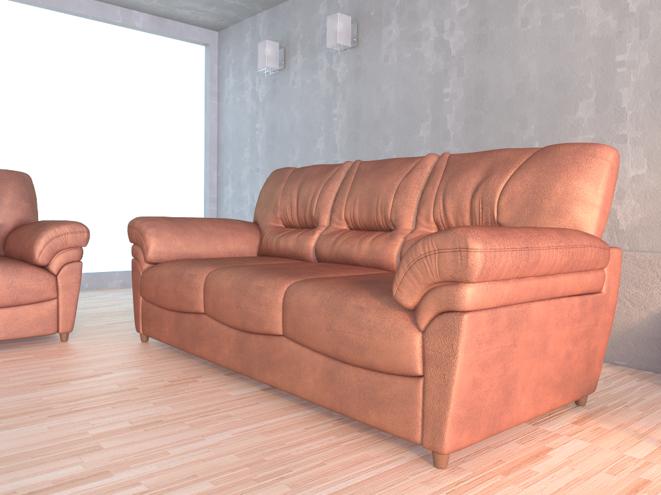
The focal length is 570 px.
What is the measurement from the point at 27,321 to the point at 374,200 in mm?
1795

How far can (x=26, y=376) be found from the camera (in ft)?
7.62

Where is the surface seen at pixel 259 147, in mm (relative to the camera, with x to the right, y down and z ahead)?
(-642, -898, 5153)

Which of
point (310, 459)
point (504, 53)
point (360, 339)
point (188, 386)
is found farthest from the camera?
point (504, 53)

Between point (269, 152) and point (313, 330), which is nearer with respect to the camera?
point (313, 330)

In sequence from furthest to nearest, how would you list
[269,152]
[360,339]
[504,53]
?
[269,152]
[504,53]
[360,339]

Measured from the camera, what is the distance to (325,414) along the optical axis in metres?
1.94

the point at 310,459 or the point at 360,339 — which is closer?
the point at 310,459

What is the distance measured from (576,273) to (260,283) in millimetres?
1083

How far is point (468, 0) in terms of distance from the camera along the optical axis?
3.45 m

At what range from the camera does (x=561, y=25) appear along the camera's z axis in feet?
9.92

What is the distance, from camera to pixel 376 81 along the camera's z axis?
13.3 ft

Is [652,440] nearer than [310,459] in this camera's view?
No

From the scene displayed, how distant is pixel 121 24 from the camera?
5042 millimetres

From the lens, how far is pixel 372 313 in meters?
1.66

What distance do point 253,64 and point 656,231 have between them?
12.1ft

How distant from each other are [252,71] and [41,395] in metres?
3.79

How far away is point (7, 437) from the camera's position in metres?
1.70

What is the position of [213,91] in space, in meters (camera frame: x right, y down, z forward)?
(-1.15, -1.54, 5.65)

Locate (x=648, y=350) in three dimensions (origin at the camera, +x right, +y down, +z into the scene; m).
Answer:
(1.43, 0.46, 2.58)

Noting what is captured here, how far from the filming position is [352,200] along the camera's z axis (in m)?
2.74

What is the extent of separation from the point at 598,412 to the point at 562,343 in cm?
40

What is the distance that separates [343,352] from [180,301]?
107 centimetres
